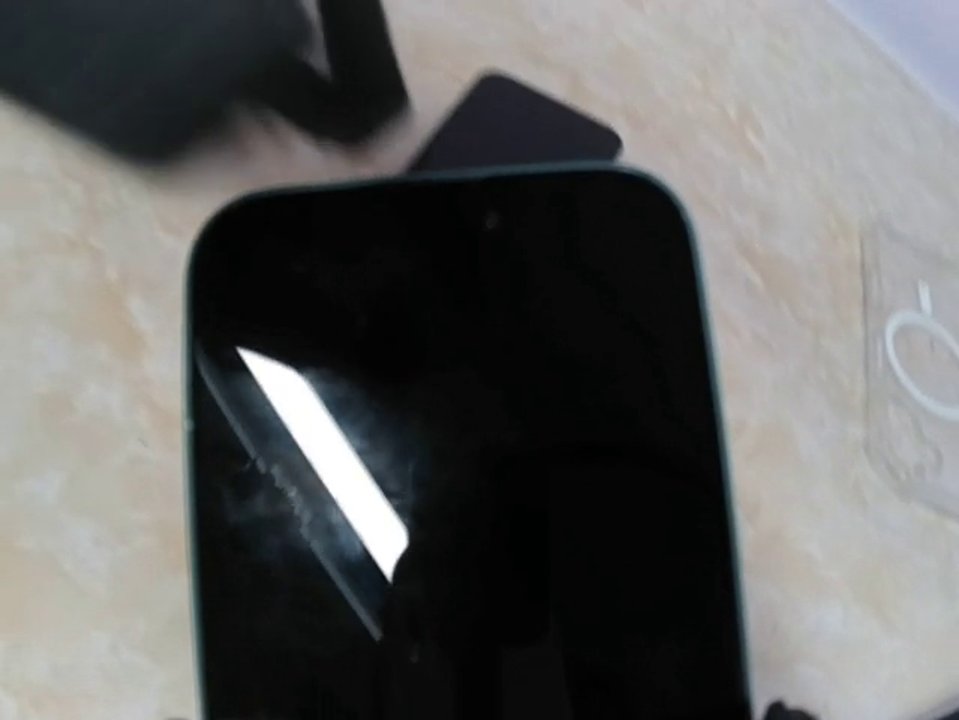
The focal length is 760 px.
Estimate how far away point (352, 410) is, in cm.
9.7
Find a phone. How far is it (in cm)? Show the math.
Position in the image: (460, 483)
Endpoints: (190, 467), (721, 439)
Span in pixels = √((721 - 190)² + (467 - 439)²) = 532 px
Real span ≈ 6.9 cm
Depth = focal length × real span / span in pixels = 760 × 6.9 / 532 = 9.9 cm
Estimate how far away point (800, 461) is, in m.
0.266
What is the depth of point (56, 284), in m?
0.226
